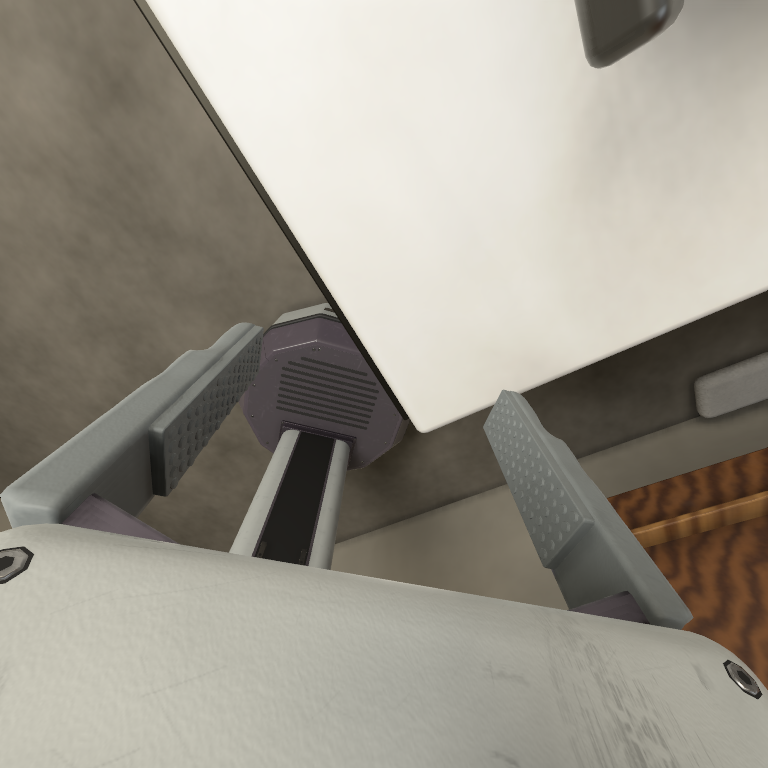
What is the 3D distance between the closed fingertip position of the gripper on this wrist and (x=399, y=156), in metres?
0.214

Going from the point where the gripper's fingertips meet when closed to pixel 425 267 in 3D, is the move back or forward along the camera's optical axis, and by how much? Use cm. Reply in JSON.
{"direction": "forward", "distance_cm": 15.7}

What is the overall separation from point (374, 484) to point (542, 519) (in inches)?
55.59

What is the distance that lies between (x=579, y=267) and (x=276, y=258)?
0.899 meters

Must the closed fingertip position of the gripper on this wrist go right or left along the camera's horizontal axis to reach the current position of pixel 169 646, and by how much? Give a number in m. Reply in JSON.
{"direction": "left", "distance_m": 0.021}

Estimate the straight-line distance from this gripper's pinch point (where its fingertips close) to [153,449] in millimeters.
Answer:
89

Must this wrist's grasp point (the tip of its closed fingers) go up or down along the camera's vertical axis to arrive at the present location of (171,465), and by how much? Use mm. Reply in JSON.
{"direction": "down", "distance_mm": 21}

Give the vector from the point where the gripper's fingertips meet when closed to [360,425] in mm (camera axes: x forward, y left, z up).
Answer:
(840, 69, -124)

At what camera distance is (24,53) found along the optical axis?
0.782 m

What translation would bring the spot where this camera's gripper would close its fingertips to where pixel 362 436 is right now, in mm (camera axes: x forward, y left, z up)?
(861, 64, -160)

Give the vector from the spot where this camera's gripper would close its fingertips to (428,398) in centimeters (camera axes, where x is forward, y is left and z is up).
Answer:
(22.7, -5.1, -1.7)

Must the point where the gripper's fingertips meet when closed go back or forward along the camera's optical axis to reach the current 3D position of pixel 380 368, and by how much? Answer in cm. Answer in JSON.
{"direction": "forward", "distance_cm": 21.3}

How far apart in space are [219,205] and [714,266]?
1.063m

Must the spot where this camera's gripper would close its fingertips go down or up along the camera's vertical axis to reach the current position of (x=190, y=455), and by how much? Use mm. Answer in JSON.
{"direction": "down", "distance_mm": 21}

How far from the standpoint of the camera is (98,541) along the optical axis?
0.132ft

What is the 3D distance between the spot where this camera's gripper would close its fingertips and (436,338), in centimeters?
20.4

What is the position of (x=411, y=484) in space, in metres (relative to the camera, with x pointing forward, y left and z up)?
(1.450, -0.120, -0.439)

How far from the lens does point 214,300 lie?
1.064 metres

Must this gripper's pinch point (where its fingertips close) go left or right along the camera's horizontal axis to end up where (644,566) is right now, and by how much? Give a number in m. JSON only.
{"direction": "right", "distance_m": 0.061}

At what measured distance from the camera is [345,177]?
27.0 centimetres
